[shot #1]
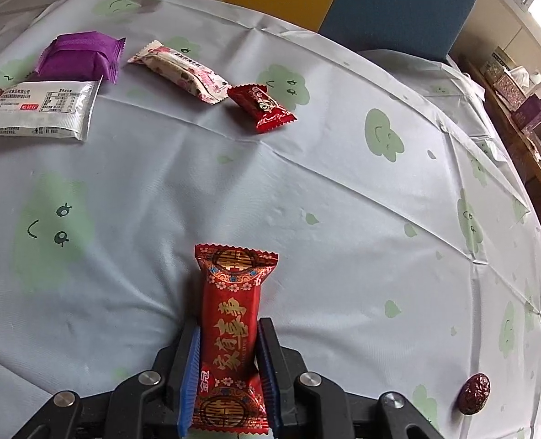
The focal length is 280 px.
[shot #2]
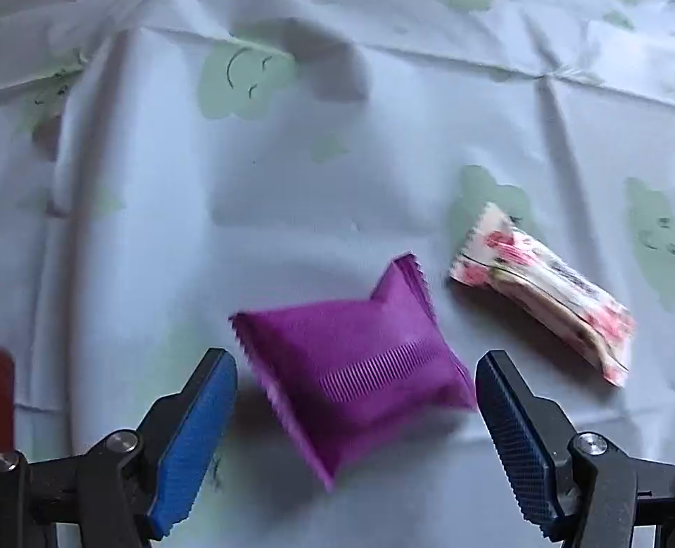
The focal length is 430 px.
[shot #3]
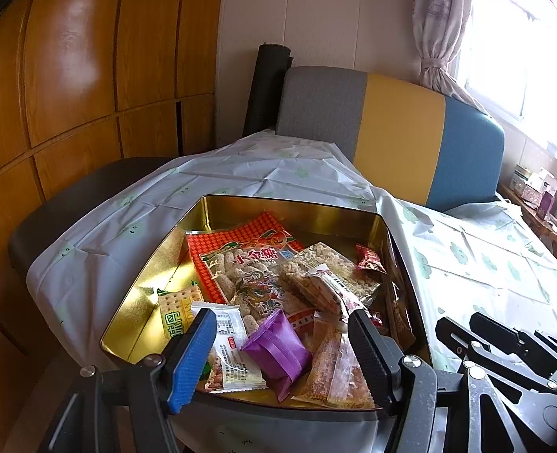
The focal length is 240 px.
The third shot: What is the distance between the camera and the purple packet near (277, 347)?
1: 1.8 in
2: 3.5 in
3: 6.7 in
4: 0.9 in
3
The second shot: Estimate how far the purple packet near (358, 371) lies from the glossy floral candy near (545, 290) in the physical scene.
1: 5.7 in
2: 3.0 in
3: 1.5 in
2
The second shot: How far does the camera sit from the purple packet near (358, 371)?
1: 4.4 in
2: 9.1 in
1
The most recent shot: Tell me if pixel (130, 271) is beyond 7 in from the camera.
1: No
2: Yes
2
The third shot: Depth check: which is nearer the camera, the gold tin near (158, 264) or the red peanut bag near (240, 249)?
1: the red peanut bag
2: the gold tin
2
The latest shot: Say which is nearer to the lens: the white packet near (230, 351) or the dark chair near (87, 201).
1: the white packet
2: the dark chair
1
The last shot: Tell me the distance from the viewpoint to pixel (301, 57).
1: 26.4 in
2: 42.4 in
2
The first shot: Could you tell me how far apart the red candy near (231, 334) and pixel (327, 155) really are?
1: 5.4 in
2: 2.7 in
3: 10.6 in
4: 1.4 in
1
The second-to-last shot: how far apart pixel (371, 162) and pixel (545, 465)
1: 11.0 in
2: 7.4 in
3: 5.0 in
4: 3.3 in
3
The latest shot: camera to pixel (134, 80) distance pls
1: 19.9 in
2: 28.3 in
2
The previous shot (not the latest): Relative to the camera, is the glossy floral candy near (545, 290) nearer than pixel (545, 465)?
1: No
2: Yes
1
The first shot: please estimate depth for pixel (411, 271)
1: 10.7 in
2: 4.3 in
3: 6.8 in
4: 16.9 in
3
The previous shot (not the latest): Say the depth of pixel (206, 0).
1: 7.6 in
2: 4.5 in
1
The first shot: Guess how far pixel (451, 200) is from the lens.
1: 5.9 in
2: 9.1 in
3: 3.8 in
2
